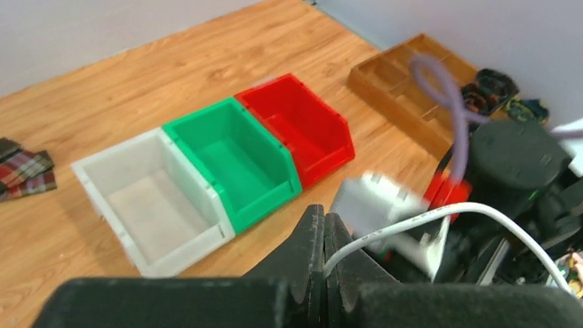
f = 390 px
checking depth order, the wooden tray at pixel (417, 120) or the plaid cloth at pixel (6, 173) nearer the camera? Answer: the plaid cloth
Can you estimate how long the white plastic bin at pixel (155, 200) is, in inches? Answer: 7.3 in
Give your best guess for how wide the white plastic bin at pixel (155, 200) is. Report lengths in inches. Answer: 4.7 in
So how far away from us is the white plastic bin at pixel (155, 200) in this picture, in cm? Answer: 54.5 cm
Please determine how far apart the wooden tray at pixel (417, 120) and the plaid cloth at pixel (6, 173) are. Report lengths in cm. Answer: 64.1 cm
